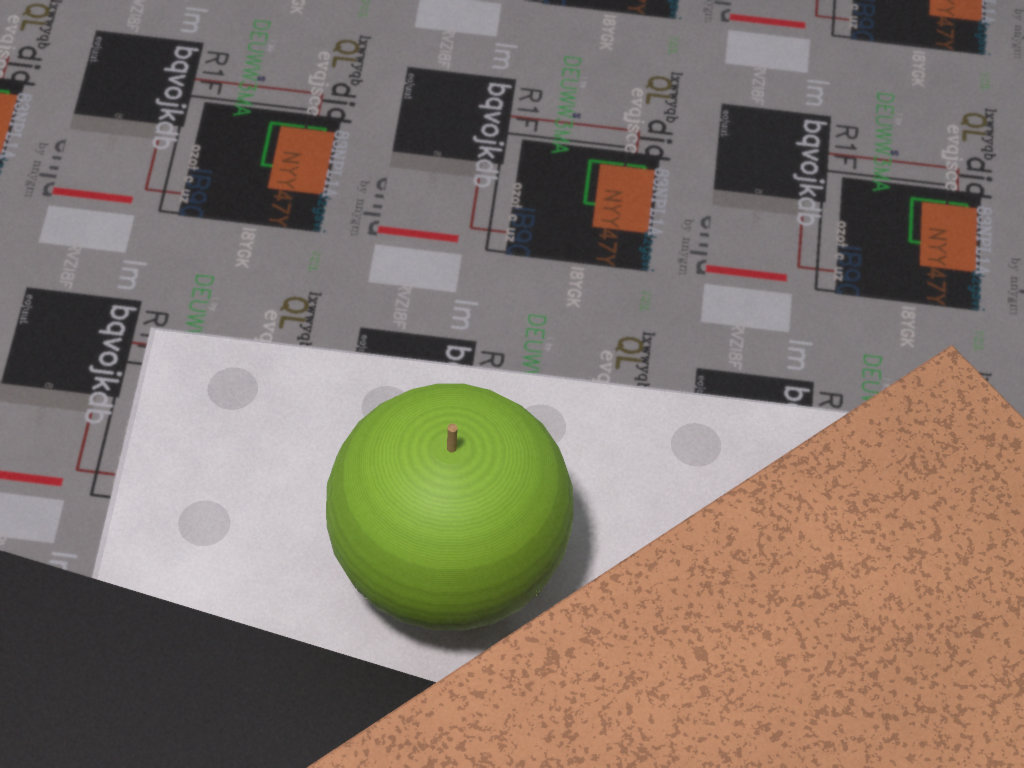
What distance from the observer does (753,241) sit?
150.5 cm

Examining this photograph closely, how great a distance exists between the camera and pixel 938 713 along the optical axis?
589 mm

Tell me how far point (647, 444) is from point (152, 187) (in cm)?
84.4

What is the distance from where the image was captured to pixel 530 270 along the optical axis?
1488mm

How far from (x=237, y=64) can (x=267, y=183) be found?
0.309 feet

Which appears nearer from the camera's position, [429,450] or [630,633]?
[630,633]

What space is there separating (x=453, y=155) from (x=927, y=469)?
0.931m

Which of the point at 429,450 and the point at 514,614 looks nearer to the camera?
the point at 429,450

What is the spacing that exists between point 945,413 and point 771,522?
56 mm

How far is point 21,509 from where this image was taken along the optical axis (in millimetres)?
1389

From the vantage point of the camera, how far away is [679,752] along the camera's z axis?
582 mm

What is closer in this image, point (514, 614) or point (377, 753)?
point (377, 753)

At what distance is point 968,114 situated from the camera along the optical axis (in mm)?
1563

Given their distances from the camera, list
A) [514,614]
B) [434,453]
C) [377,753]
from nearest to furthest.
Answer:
[377,753]
[434,453]
[514,614]

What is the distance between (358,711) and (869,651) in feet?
0.475

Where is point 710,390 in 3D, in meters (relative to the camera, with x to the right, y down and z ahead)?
(0.114, 0.004, 1.448)

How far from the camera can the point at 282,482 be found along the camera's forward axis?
705 mm

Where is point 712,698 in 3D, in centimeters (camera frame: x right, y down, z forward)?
(4.7, 7.4, 58.9)

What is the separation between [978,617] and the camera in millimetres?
603

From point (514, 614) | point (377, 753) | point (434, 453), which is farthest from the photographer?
point (514, 614)

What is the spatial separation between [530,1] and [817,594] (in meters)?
1.038

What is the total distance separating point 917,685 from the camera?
0.593 meters

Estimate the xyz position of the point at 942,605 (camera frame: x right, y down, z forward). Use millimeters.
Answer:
(104, 53, 605)
